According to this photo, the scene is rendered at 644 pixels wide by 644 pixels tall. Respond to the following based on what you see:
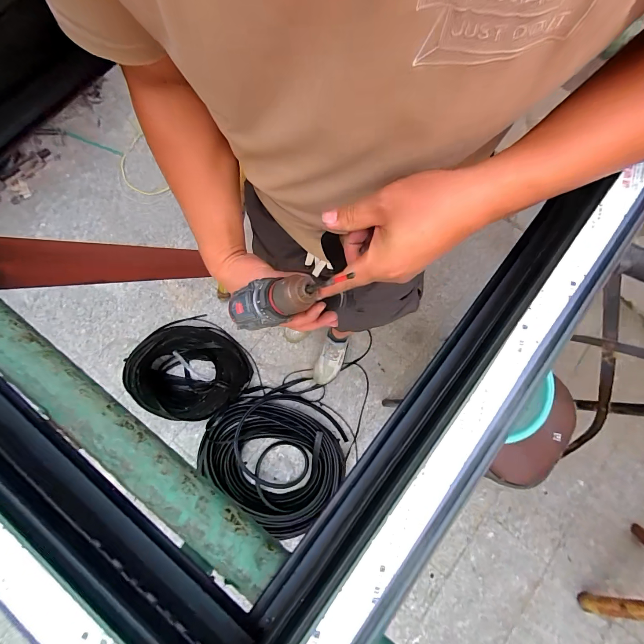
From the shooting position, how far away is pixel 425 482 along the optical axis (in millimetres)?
241

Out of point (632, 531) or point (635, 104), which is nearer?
point (635, 104)

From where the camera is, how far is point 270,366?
141.1 cm

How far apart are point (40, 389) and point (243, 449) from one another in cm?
108.4

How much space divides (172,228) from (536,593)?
7.241ft

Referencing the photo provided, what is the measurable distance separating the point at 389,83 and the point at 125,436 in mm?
382

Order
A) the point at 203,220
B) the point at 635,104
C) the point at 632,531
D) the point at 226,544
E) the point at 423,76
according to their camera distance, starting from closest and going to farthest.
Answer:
the point at 423,76, the point at 635,104, the point at 226,544, the point at 203,220, the point at 632,531

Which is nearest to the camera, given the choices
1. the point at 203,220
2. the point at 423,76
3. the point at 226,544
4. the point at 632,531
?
the point at 423,76

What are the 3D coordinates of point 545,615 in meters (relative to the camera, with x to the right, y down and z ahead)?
(0.869, 1.142, 1.246)

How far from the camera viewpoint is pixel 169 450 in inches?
13.05

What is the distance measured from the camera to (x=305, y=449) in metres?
1.329

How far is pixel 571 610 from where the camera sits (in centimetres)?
124.5

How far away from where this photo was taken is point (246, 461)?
1302 millimetres

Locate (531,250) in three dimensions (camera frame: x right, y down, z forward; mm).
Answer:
(225, -77, 345)

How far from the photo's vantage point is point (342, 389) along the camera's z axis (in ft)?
4.578

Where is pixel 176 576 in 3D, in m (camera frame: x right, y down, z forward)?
(-0.132, 0.229, 0.289)

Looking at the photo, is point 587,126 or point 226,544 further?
point 226,544

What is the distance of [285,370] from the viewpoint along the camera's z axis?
1405 millimetres

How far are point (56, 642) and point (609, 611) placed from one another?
68.58 inches

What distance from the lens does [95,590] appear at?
0.234 meters

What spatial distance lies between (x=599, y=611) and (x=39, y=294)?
266.1 centimetres

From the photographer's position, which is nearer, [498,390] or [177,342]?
[498,390]

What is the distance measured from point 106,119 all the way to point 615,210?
225.4 cm
